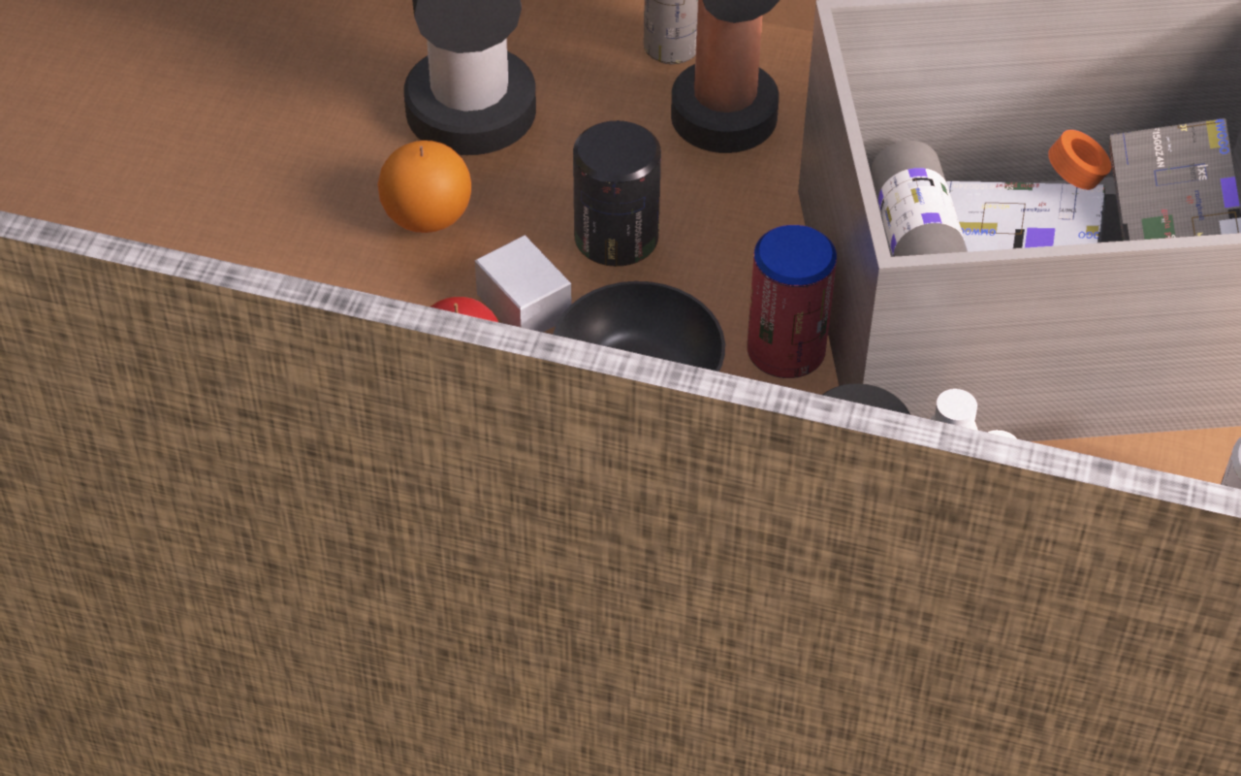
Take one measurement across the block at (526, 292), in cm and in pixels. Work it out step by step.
Actual span ≈ 8.2 cm
Edge pixels: (490, 253), (556, 324)
Apparent span = √((556 - 490)² + (324 - 253)²) = 97 px
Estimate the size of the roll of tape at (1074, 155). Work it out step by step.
Actual span ≈ 4.9 cm
Edge pixels: (1058, 140), (1101, 180)
Apparent span = √((1101 - 1058)² + (180 - 140)²) = 59 px
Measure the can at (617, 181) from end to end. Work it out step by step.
Actual span ≈ 12.6 cm
Edge pixels: (617, 120), (617, 266)
Apparent span = 266 - 120 = 146 px
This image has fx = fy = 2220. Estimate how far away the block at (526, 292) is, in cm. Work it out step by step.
Depth = focal length × actual span / apparent span = 2220 × 8.2 / 97 = 187.7 cm
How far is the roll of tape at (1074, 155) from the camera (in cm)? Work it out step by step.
Depth = focal length × actual span / apparent span = 2220 × 4.9 / 59 = 184.4 cm
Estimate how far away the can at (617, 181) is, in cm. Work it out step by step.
Depth = focal length × actual span / apparent span = 2220 × 12.6 / 146 = 191.6 cm
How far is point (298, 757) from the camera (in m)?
1.769
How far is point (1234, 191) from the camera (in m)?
1.817
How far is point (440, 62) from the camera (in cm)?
195.9
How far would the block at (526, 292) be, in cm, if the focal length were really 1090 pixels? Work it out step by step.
Depth = focal length × actual span / apparent span = 1090 × 8.2 / 97 = 92.1 cm
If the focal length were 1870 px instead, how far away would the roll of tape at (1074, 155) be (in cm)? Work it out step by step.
Depth = focal length × actual span / apparent span = 1870 × 4.9 / 59 = 155.3 cm
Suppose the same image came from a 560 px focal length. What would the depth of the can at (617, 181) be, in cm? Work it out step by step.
Depth = focal length × actual span / apparent span = 560 × 12.6 / 146 = 48.3 cm
